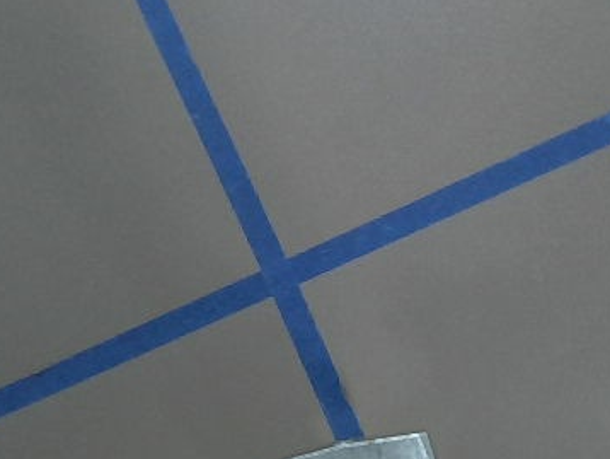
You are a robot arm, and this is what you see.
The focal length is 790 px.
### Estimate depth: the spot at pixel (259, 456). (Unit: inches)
10.7 in

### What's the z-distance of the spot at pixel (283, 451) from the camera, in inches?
10.7 in

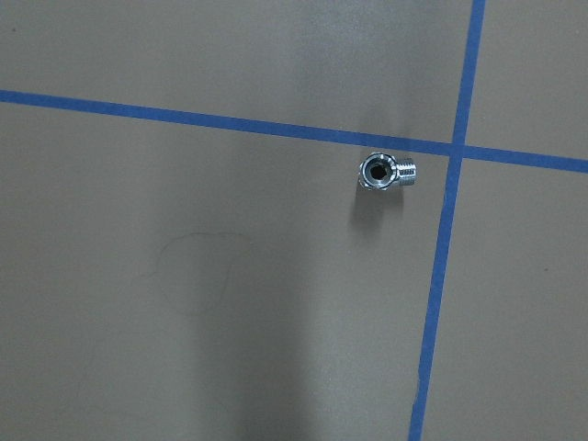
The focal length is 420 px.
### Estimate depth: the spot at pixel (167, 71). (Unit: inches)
13.8 in

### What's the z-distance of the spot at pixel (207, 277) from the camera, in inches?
13.9 in

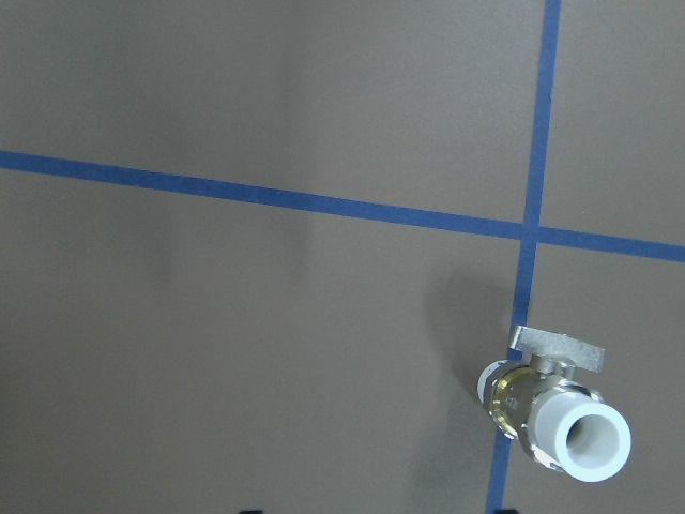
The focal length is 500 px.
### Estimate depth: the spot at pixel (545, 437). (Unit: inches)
8.4 in

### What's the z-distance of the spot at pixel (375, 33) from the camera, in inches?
11.6 in

